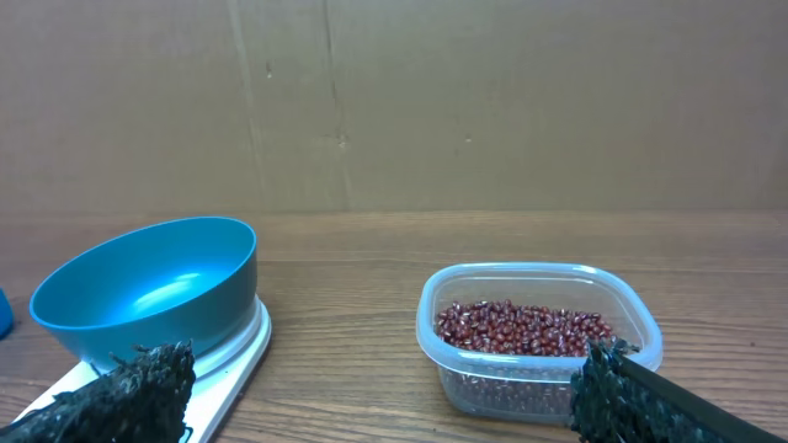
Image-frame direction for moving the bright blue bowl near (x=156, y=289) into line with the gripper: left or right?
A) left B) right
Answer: B
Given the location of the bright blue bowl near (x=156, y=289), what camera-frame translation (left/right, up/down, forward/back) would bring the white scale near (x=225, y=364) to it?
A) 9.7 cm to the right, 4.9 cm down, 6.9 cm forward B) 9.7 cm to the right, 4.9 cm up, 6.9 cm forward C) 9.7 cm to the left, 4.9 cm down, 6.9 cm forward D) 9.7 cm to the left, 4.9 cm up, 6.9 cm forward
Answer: D
